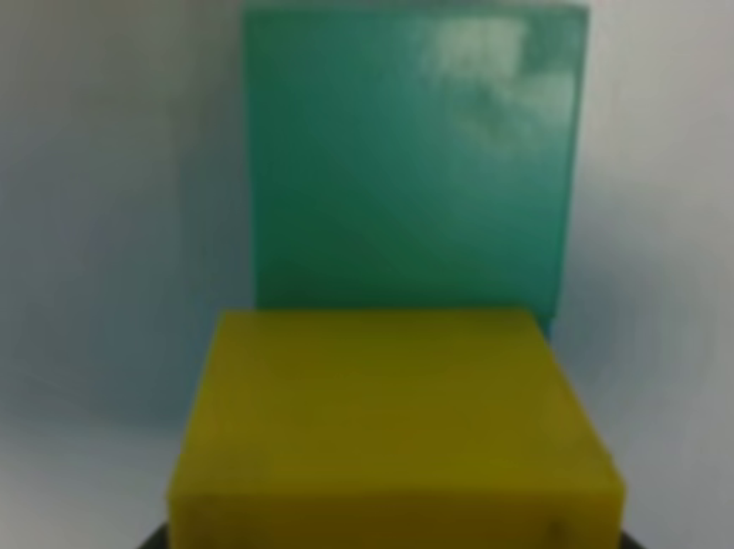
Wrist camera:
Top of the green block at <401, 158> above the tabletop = 0.04 meters
